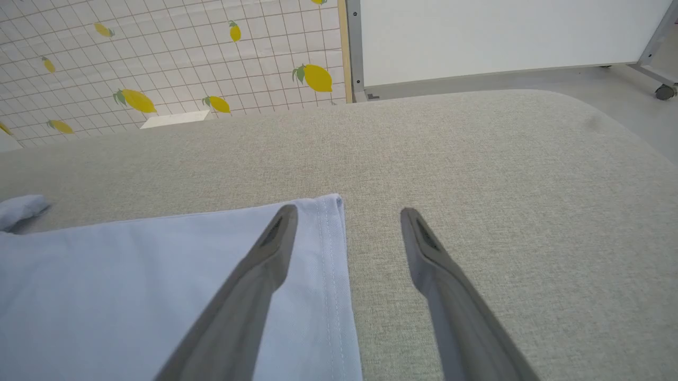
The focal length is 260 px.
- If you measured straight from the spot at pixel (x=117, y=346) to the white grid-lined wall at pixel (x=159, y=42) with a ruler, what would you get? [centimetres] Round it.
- 84 centimetres.
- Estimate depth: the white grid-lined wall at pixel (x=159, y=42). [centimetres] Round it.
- 71 centimetres.
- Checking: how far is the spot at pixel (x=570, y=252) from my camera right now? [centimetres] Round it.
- 17 centimetres.
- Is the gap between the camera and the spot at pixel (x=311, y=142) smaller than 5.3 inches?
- Nope.
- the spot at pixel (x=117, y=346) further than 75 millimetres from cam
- Yep.
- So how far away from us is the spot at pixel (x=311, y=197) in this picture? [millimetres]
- 223 millimetres.
